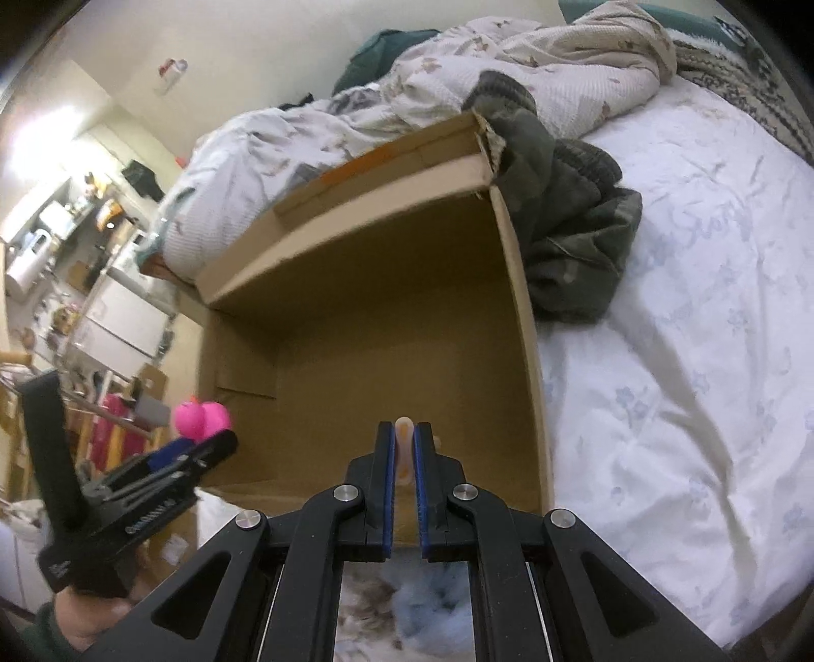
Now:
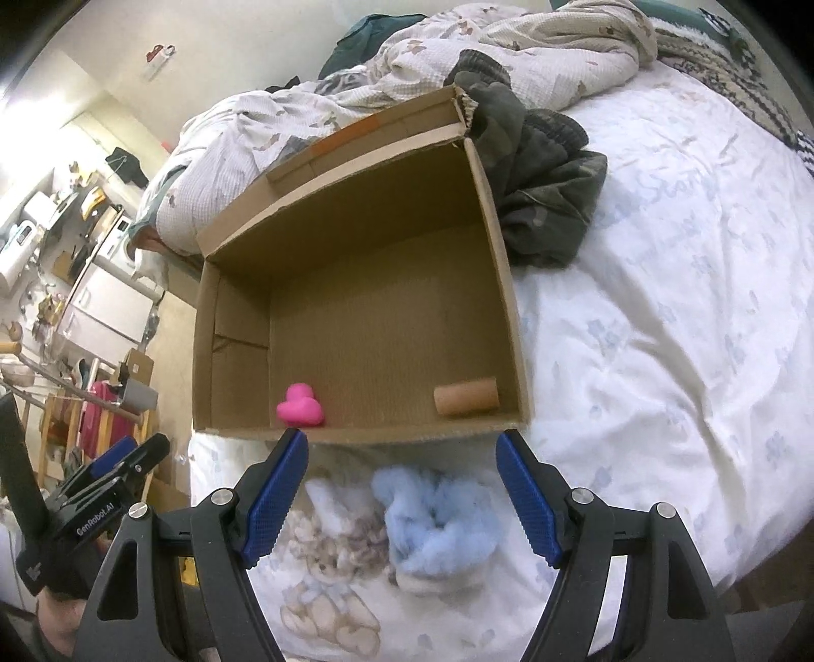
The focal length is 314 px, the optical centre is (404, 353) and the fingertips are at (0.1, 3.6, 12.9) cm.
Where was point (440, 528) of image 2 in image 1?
[448, 610]
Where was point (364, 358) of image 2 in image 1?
[375, 421]
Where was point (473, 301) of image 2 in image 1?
[494, 366]
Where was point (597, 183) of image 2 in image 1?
[633, 229]
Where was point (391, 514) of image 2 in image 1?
[398, 598]
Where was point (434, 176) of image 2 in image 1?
[456, 227]
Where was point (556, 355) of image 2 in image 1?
[582, 428]
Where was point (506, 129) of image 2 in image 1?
[534, 166]
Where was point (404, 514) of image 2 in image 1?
[411, 602]
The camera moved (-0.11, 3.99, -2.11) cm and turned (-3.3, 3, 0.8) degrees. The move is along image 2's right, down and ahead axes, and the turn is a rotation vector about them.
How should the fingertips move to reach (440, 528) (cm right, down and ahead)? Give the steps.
Same point in image 1: (448, 610)
Lens distortion: too large to triangulate
Depth by eye ≈ 17.7 cm
Right of the camera ≈ 2.3 cm
Down from the camera ≈ 11.2 cm
Offset = (right, down, depth) - fingertips = (2.3, 11.2, 17.7) - (0.1, 3.6, 12.9) = (2.2, 7.6, 4.8) cm
Between the fingers? no
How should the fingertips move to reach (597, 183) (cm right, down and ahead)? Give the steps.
Same point in image 1: (633, 229)
Lens distortion: too large to triangulate
Depth by eye ≈ 21.0 cm
Right of the camera ≈ 17.2 cm
Down from the camera ≈ -15.1 cm
Offset = (right, down, depth) - fingertips = (17.2, -15.1, 21.0) - (0.1, 3.6, 12.9) = (17.1, -18.7, 8.1) cm
Between the fingers? no
